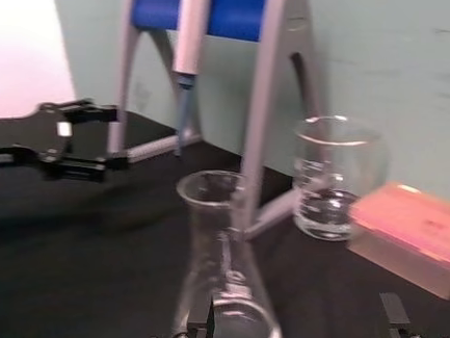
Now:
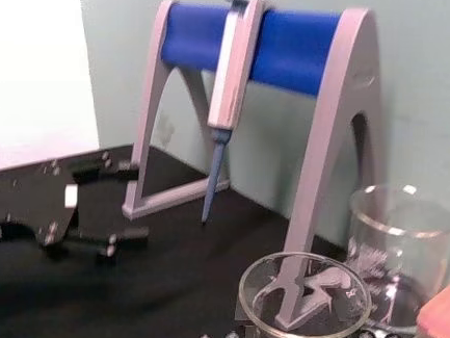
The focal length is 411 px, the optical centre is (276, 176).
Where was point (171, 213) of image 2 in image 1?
[150, 162]
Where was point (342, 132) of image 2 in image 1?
[281, 70]
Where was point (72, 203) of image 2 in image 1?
[65, 134]
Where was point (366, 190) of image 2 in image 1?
[308, 120]
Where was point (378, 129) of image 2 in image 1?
[315, 68]
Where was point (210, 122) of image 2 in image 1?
[175, 71]
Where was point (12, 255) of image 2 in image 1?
[14, 198]
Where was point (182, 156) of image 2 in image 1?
[158, 118]
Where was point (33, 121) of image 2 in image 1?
[13, 96]
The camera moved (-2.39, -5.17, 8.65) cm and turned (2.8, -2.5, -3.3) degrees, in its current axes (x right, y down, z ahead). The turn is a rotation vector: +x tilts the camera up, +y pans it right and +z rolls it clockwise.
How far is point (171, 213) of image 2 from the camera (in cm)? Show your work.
In image 1: (150, 162)
Lens distortion: small
With the camera's turn undone = (150, 162) rotated by (-2.8, 2.5, 3.3) degrees = (170, 176)
Shift in y = 176 - 213 = -37 px
Pixels from centre = 176 - 176 = 0 px
Depth = (focal length · move down - pixels from centre · move ahead) / shift = (411 · (-5.17) - 0 · 8.65) / (-37) = (-2124.87 - 0) / (-37) = -2124.87 / (-37) = 57.4 cm
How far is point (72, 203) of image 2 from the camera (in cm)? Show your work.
In image 1: (65, 134)
Lens distortion: small
With the camera's turn undone = (65, 134) rotated by (-2.8, 2.5, 3.3) degrees = (90, 144)
Shift in y = 144 - 203 = -59 px
Pixels from centre = 144 - 176 = -32 px
Depth = (focal length · move down - pixels from centre · move ahead) / shift = (411 · (-5.17) - (-32) · 8.65) / (-59) = (-2124.87 - (-276.8)) / (-59) = -1848.07 / (-59) = 31.3 cm
